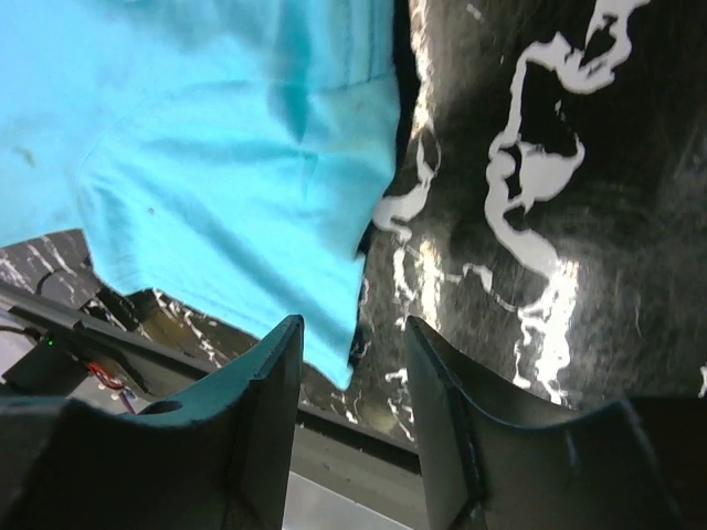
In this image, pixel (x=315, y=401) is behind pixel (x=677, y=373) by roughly 153 millimetres.
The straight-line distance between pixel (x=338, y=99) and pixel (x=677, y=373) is 138 millimetres.
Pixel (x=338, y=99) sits 119 millimetres from the camera.
